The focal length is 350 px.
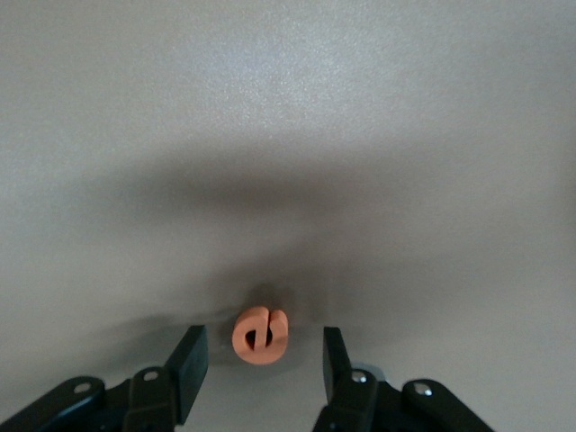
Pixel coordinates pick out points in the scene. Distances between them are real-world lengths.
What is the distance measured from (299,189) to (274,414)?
0.379ft

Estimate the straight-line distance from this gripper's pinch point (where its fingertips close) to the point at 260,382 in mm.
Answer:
24

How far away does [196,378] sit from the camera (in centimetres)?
14.0

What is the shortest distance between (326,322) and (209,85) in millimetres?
117

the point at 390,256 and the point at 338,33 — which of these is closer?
the point at 338,33

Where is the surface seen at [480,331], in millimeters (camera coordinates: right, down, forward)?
(91, 55, 166)

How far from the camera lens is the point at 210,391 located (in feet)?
0.565

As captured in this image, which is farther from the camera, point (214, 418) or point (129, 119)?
point (214, 418)

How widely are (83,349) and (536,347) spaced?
0.721ft

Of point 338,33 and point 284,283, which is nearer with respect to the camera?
point 338,33

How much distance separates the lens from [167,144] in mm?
145

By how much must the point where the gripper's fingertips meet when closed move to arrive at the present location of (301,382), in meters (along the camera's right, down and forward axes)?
(0.016, 0.022, 0.008)

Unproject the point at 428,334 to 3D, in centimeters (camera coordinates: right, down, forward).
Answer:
(6.6, 5.6, 16.6)

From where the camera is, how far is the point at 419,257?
15.7cm

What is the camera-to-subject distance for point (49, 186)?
14.8 centimetres

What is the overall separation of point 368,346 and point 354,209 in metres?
0.068

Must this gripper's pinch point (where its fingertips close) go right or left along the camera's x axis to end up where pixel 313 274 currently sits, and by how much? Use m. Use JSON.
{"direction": "right", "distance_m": 0.021}

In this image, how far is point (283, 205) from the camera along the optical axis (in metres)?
0.151

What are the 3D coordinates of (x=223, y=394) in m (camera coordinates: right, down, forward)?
(-0.033, 0.088, 0.173)

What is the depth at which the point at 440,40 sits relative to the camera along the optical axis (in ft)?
0.450

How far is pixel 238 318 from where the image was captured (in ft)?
0.535

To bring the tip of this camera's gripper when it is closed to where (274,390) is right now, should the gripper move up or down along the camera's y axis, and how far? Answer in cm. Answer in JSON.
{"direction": "down", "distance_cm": 2.6}

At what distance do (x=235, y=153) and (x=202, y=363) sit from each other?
93mm

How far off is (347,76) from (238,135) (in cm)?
5.0

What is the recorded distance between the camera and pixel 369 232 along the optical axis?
154 millimetres
